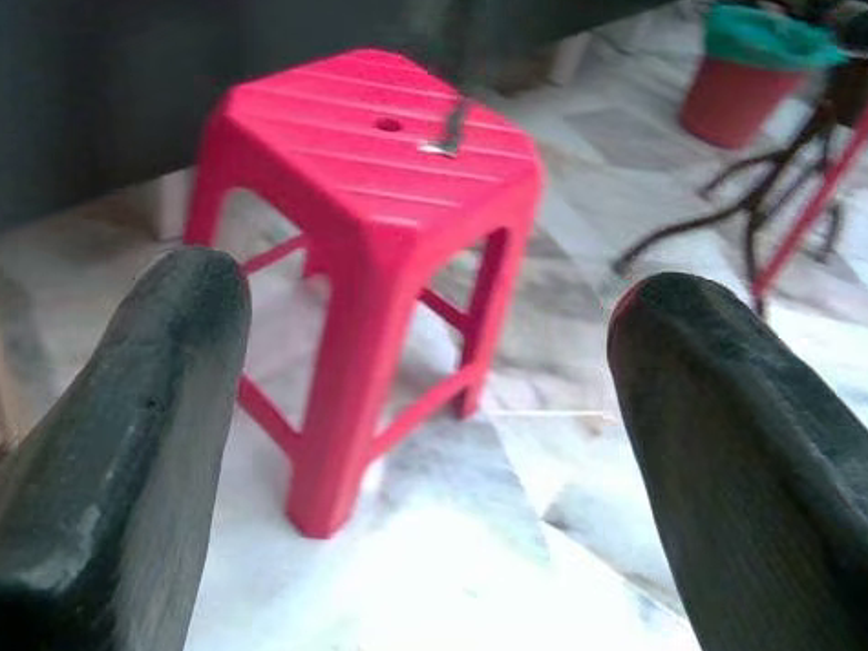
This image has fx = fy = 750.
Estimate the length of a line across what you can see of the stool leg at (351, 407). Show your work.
Real size: about 7.4 cm
Endpoints: (309, 398), (379, 414)
Apparent size = sqrt((379 - 309)^2 + (414 - 398)^2) = 72 px
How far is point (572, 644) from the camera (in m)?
0.858
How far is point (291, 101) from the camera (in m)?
0.751
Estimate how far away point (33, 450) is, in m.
0.062
